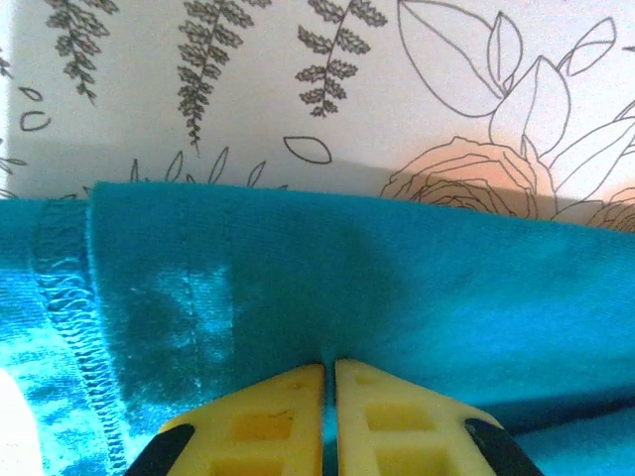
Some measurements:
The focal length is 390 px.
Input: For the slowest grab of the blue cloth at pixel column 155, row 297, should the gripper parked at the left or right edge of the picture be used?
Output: right
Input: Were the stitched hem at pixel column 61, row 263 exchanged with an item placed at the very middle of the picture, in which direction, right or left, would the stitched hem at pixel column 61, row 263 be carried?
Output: right
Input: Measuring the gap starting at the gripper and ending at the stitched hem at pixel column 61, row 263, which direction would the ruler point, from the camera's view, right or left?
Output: left
